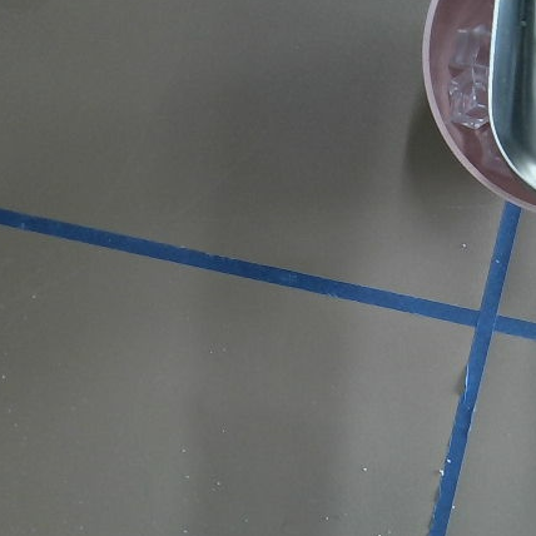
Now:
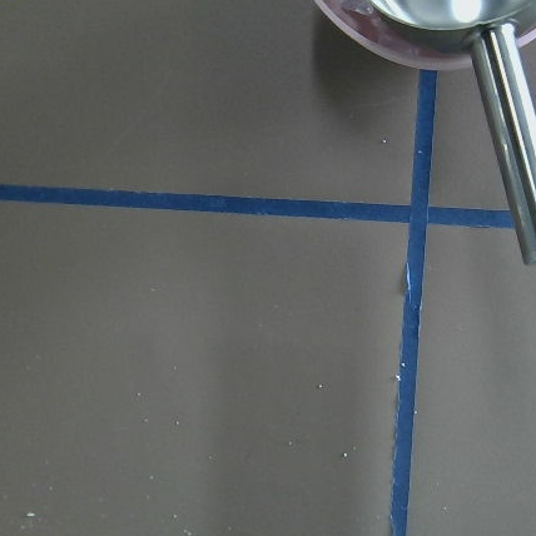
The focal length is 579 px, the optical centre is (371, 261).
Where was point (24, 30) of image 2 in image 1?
[110, 69]
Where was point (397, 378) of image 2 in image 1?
[441, 473]
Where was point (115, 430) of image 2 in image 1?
[155, 481]
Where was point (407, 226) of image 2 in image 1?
[473, 330]
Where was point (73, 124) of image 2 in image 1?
[150, 175]
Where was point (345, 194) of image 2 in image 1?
[417, 290]
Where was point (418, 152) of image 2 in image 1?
[496, 261]
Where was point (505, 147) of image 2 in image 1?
out of view
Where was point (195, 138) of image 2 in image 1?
[275, 210]
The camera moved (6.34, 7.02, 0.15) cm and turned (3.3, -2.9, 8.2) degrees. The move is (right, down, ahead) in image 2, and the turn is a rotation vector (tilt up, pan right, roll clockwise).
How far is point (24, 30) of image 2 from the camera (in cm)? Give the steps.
Match in image 1: (110, 69)
Lens distortion: small
Without the rotation = (110, 69) rotated by (-3.3, 2.9, -8.2) degrees = (127, 144)
Shift in y = 144 - 30 = 114 px
Pixels from centre = 144 - 261 = -117 px
Depth = (focal length × move down - pixels from centre × move ahead) / shift = (579 × 7.02 - (-117) × 0.15) / 114 = (4064.58 - (-17.55)) / 114 = 4082.13 / 114 = 35.8 cm
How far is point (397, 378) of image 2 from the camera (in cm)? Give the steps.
Match in image 1: (441, 473)
Lens distortion: small
Without the rotation = (441, 473) rotated by (-3.3, 2.9, -8.2) degrees = (506, 499)
Shift in y = 499 - 378 = 121 px
Pixels from centre = 499 - 261 = 238 px
Depth = (focal length × move down - pixels from centre × move ahead) / shift = (579 × 7.02 - 238 × 0.15) / 121 = (4064.58 - 35.7) / 121 = 4028.88 / 121 = 33.3 cm
